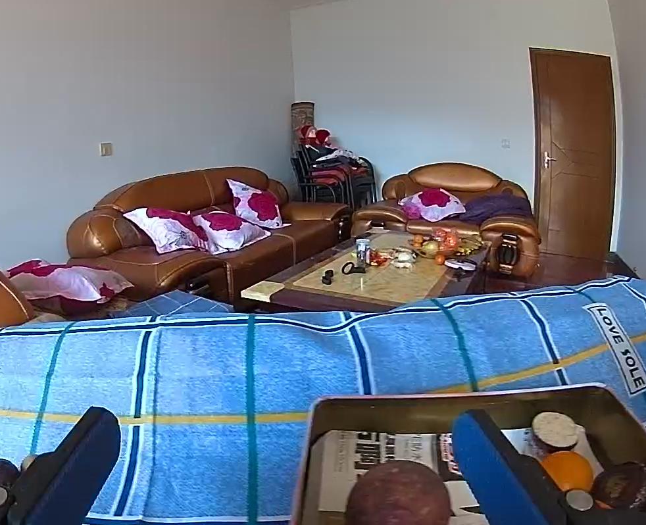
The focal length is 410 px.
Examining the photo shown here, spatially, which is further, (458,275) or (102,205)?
(102,205)

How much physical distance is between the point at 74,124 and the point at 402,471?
8.858ft

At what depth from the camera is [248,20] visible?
3527 millimetres

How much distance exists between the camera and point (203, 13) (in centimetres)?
297.9

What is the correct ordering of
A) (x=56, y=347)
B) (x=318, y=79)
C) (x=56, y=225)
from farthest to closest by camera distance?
(x=318, y=79) → (x=56, y=225) → (x=56, y=347)

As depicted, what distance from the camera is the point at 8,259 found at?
70.44 inches

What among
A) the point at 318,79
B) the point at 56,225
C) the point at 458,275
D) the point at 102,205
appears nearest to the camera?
the point at 458,275

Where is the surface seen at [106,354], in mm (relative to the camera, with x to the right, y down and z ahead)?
(-161, 67, 266)

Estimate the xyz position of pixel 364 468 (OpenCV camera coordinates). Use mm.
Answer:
(27, 122, 218)

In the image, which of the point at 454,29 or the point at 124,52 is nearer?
the point at 124,52

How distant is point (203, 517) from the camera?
0.597 feet

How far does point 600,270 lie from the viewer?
10.674ft

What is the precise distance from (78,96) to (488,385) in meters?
2.736

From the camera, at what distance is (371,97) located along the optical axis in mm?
4073

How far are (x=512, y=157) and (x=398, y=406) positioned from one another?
13.423 ft

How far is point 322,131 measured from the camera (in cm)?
406.6

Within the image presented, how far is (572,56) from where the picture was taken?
315.0 centimetres

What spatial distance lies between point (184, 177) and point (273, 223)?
750 millimetres

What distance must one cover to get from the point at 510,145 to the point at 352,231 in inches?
75.71

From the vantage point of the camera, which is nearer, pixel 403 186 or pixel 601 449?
pixel 601 449

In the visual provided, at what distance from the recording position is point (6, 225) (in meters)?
1.762

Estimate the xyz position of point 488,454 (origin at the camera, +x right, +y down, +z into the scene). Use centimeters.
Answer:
(4.2, 4.6, 8.6)

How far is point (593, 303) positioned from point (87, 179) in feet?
8.778
